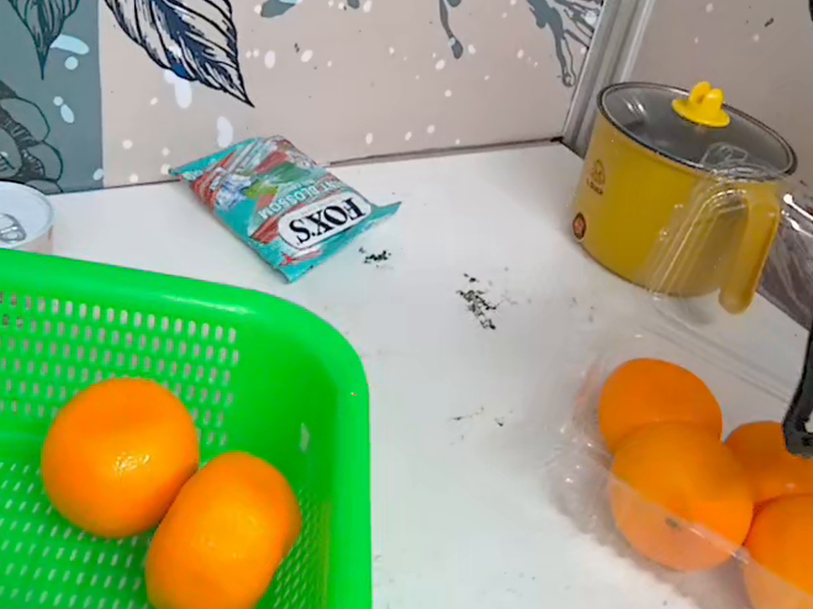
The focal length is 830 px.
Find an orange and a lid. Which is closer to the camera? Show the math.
Orange: pixel (222, 541), depth: about 35.6 cm
Lid: pixel (732, 146), depth: about 69.9 cm
Compare the depths: 35.6 < 69.9
Answer: orange
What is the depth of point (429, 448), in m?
0.524
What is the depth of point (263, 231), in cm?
65.5
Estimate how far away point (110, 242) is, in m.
0.640
